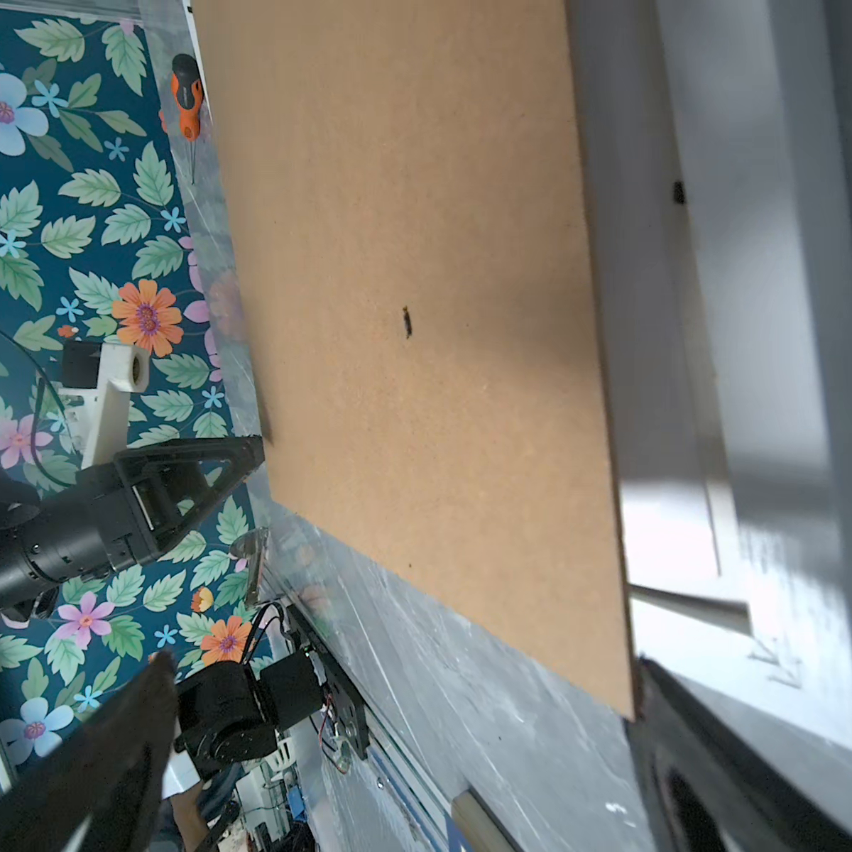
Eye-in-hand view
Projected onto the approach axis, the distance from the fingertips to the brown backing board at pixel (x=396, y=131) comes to 0.085 m.
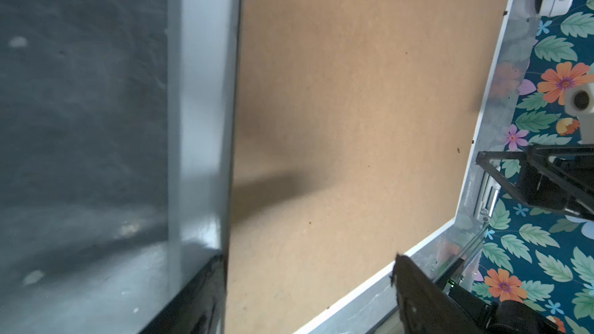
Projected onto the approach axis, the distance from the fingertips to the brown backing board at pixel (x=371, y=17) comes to 0.076 m.
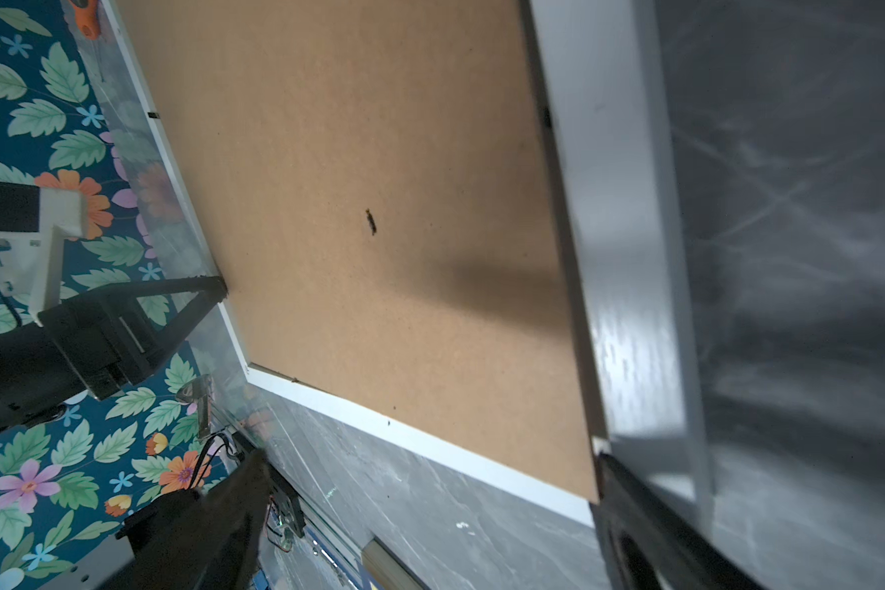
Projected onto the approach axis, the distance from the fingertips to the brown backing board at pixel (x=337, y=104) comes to 0.080 m.
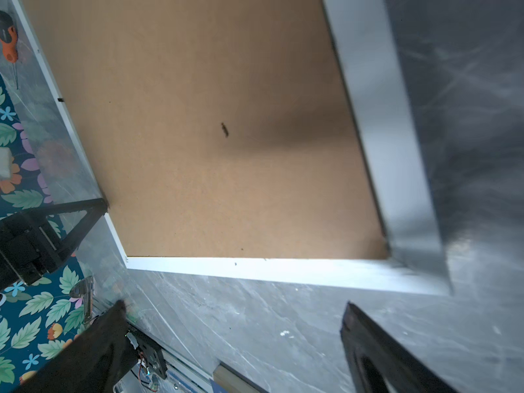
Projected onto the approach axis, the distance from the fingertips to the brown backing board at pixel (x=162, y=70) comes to 0.119 m.
